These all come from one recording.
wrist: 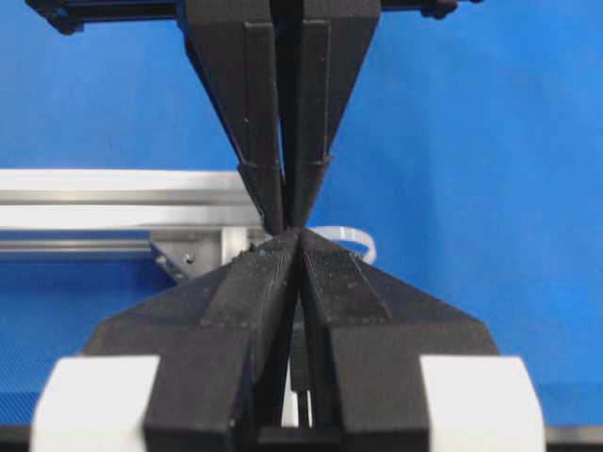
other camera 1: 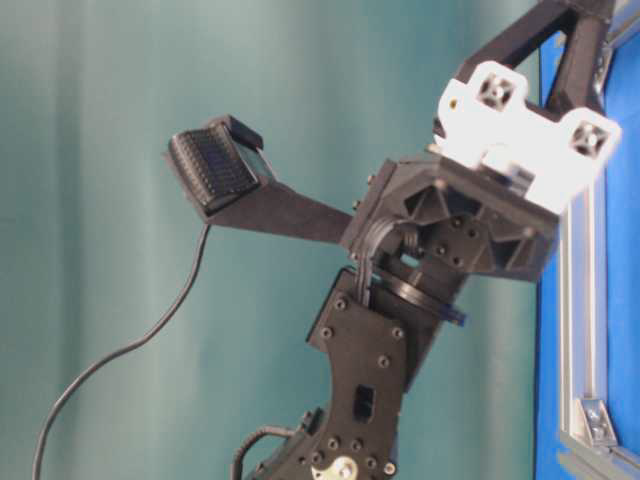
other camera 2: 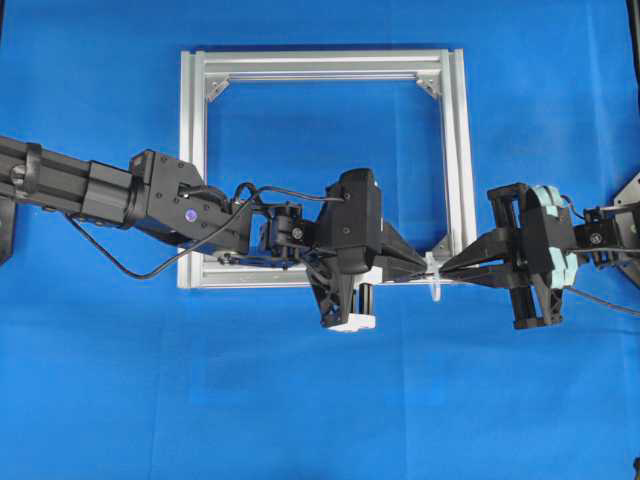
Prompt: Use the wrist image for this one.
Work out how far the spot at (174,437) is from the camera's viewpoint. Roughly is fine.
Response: roughly 6 cm

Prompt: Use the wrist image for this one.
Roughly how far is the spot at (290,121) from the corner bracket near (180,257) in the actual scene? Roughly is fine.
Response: roughly 8 cm

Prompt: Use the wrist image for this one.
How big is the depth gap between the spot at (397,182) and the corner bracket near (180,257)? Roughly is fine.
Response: roughly 6 cm

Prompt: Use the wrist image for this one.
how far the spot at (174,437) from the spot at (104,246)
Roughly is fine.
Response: roughly 22 cm

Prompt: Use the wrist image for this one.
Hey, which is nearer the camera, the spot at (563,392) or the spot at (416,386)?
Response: the spot at (416,386)

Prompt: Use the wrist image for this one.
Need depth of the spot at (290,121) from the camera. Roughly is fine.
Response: roughly 20 cm

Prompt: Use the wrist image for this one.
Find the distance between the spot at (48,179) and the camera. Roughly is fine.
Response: roughly 26 cm

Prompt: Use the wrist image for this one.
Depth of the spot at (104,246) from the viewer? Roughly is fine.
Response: roughly 26 cm

